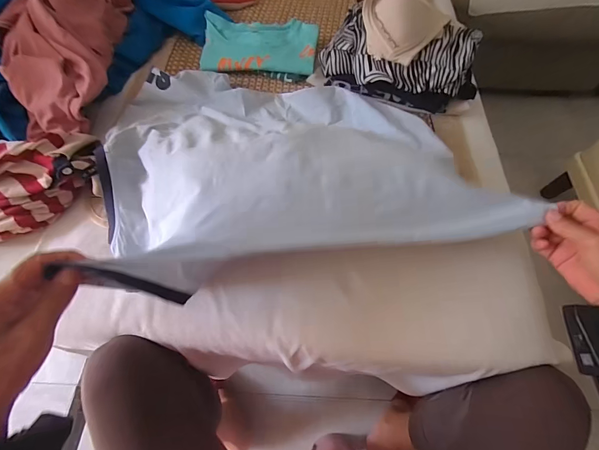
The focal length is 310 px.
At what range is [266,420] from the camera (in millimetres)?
717

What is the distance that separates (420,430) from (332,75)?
66.6 cm

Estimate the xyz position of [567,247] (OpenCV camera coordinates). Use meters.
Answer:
(0.329, 0.027, 0.381)

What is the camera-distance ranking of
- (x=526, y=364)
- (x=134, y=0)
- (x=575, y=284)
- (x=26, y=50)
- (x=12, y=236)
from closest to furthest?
(x=575, y=284) < (x=526, y=364) < (x=12, y=236) < (x=26, y=50) < (x=134, y=0)

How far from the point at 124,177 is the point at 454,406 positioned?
24.18 inches

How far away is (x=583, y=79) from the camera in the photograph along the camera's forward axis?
1.194 m

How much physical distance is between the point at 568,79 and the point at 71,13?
164.0cm

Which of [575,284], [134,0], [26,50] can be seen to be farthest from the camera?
[134,0]

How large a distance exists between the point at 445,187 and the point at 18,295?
1.496 ft

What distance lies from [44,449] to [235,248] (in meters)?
0.235

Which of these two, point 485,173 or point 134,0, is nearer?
point 485,173

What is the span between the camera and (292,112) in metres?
0.587

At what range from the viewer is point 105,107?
0.580m

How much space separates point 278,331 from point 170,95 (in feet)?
1.511

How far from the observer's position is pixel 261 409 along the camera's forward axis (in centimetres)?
72.1

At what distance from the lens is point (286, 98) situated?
23.55 inches

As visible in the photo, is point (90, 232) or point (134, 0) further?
point (134, 0)

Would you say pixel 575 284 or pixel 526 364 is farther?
pixel 526 364

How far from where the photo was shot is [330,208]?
1.225 ft

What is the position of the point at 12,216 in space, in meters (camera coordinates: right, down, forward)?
(-0.410, -0.012, 0.442)

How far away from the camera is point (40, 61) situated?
0.515m

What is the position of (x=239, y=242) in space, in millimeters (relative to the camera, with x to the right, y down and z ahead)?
(-66, 19, 342)

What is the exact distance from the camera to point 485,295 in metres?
0.407
